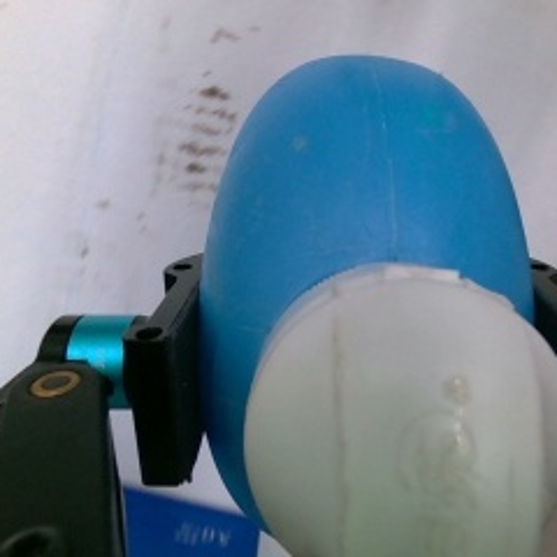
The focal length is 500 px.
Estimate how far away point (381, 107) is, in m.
0.08
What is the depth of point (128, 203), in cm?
30.8
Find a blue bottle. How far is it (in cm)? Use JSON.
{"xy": [365, 233], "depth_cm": 7.5}
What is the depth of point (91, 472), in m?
0.06
